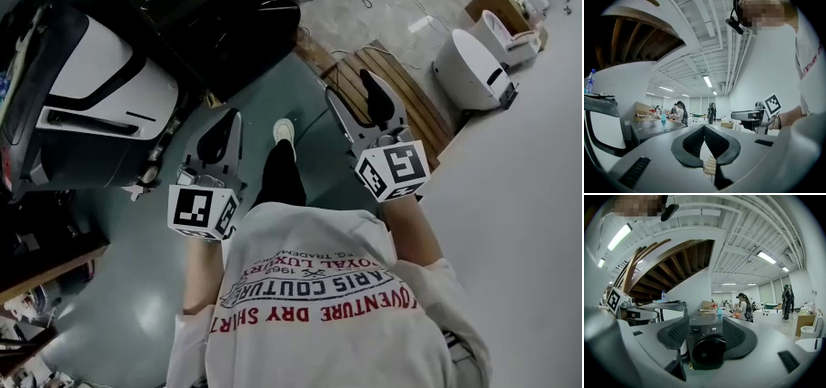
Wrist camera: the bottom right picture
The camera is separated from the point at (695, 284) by 2.14 m.
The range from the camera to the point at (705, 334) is 0.53 m.
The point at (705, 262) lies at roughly 2.06 m from the camera.
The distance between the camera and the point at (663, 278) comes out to 1.36 m.
